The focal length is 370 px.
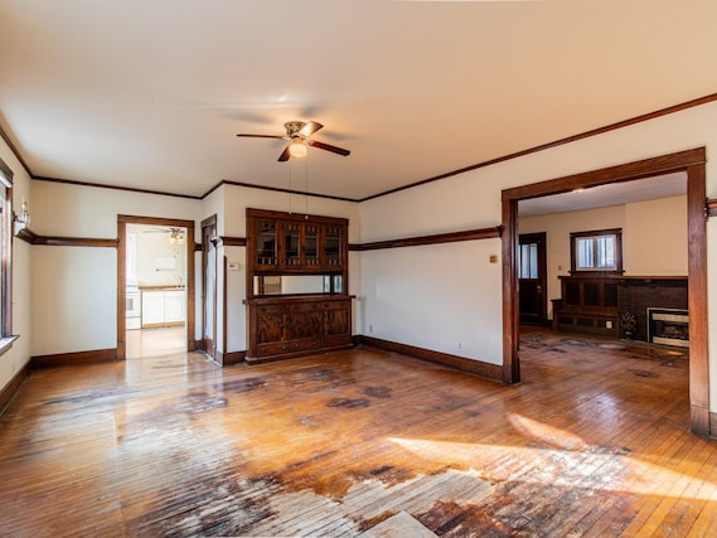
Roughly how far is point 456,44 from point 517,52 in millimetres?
431

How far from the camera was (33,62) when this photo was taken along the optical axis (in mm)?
2619

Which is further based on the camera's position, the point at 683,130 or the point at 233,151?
the point at 233,151

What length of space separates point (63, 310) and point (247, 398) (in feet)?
12.1

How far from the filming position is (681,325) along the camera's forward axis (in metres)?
6.62

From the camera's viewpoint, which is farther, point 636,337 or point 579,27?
point 636,337

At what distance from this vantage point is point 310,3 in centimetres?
203

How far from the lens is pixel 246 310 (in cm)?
590

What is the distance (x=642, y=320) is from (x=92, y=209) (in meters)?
10.0

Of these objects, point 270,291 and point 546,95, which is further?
point 270,291

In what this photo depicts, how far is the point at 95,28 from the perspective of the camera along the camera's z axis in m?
2.25

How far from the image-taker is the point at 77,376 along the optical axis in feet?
17.0

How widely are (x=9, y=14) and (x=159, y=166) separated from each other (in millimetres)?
2996

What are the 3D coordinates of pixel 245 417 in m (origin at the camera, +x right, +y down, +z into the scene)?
(-1.08, 1.43, 3.59)

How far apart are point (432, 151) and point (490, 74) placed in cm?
174

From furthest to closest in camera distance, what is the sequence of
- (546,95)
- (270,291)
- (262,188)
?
(270,291)
(262,188)
(546,95)

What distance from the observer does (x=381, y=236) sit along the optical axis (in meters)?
6.80

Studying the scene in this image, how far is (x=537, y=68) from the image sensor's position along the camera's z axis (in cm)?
263

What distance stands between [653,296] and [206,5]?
27.5 ft

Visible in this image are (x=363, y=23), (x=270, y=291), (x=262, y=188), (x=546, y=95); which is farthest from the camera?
(x=270, y=291)

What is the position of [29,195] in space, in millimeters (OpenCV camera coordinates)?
(-4712, -1049, 5502)

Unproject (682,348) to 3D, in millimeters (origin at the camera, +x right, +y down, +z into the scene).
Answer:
(5835, 1430, 6464)

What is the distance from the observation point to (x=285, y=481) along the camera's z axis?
97.4 inches
